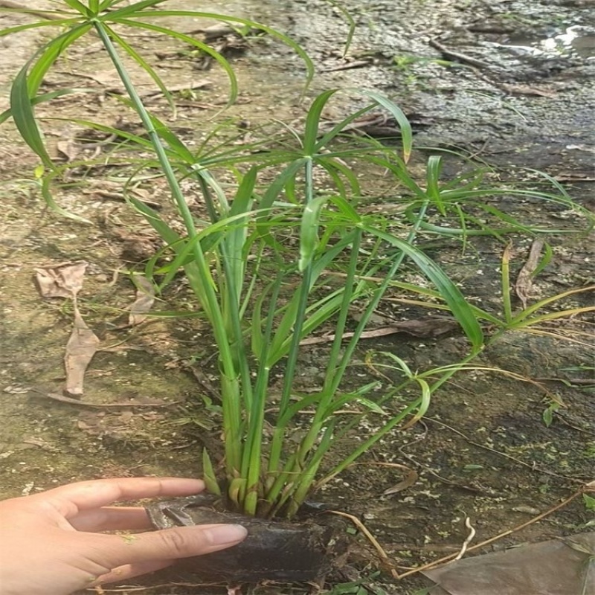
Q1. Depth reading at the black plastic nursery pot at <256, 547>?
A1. 0.513 m

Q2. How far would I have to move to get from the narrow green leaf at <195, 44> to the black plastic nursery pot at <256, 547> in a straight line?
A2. 0.237 m

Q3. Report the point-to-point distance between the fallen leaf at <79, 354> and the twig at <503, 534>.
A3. 0.281 m

